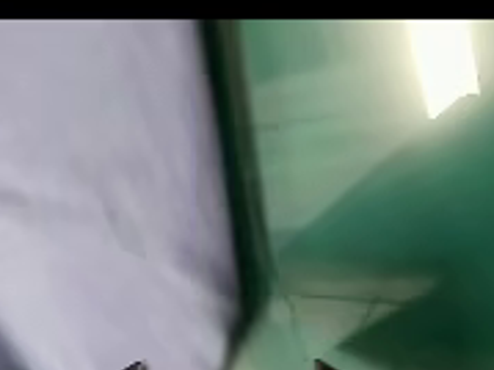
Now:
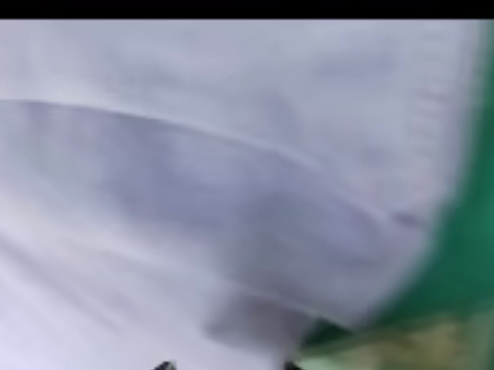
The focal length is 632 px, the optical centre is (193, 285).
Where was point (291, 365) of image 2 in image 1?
on the gripper
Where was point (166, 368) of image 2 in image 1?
on the gripper
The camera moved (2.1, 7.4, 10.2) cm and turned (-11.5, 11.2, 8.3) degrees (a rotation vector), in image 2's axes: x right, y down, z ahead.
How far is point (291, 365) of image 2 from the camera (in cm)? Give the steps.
Match in image 1: it moves with the camera, so can't triangulate
Depth ≈ 17.1 cm
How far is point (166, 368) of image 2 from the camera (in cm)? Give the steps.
Match in image 1: it moves with the camera, so can't triangulate
Depth ≈ 16.2 cm
